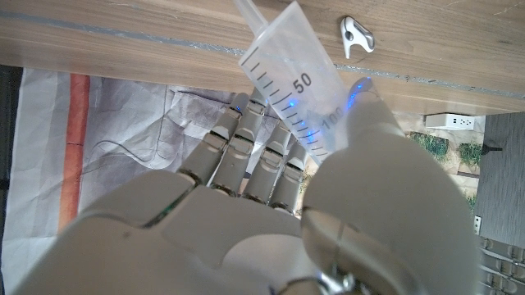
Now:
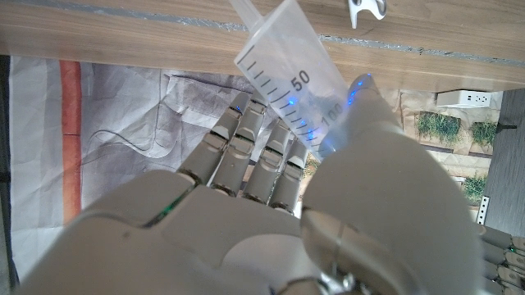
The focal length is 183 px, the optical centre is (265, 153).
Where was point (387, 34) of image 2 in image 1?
[377, 63]
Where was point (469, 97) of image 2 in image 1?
[454, 120]
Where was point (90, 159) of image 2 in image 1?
[91, 168]
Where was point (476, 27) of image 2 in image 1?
[453, 61]
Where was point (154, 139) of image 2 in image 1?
[156, 151]
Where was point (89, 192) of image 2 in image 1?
[86, 202]
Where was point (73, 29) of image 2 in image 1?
[91, 48]
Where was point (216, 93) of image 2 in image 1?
[218, 108]
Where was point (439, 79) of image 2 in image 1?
[426, 102]
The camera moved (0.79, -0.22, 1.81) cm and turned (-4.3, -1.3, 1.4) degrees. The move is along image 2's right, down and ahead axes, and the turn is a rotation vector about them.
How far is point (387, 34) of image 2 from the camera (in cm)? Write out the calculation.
In image 1: (377, 63)
Lens distortion: small, but non-square pixels can throw off triangulation
Depth ≈ 28.0 cm
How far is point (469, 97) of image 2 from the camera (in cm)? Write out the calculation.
In image 1: (454, 120)
Lens distortion: small
Without the rotation = (454, 120) rotated by (4.3, 1.3, -1.4) degrees = (465, 100)
Shift in x = 465 - 469 = -4 px, too small to triangulate
Depth ≈ 61.2 cm
